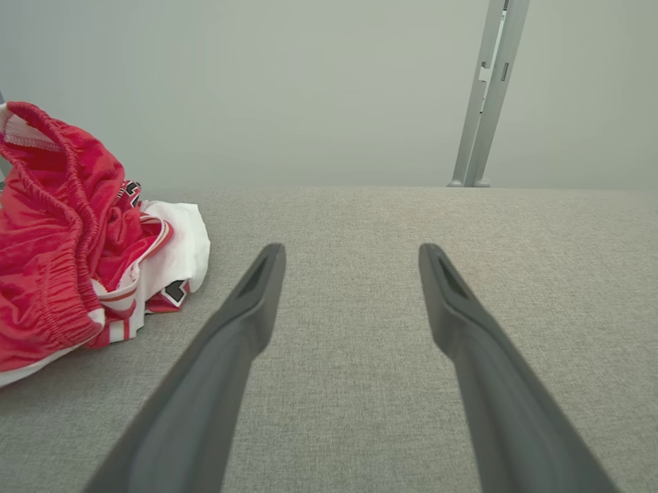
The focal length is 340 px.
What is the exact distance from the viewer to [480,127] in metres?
0.725

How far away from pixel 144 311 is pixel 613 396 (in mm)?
328

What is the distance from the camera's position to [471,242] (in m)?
0.333

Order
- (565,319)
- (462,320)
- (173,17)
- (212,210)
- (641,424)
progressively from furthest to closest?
(173,17) > (212,210) > (565,319) > (641,424) > (462,320)

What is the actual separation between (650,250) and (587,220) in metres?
0.070

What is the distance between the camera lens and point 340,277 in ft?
0.955

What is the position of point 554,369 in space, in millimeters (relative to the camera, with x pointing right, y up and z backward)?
(151, -83, -218)

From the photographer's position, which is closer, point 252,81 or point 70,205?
point 70,205

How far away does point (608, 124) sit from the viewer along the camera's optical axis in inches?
28.12

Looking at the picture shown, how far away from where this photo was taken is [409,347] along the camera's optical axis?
234mm

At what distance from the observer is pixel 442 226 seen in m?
0.359

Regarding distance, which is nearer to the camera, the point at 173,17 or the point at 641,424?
the point at 641,424

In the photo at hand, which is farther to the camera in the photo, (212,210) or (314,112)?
(314,112)

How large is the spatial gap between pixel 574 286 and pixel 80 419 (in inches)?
14.74

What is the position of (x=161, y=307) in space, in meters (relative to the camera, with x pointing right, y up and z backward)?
(-0.128, -0.047, -0.261)

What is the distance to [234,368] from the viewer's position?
0.071 metres

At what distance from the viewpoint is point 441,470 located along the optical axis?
17.7 cm

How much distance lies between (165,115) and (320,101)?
1.061ft

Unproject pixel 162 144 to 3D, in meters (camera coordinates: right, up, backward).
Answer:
(-0.360, 0.221, -0.729)

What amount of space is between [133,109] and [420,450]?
2.568 ft

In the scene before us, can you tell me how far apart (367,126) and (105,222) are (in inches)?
23.07

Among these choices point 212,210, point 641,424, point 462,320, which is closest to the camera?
point 462,320

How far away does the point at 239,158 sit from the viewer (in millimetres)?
751
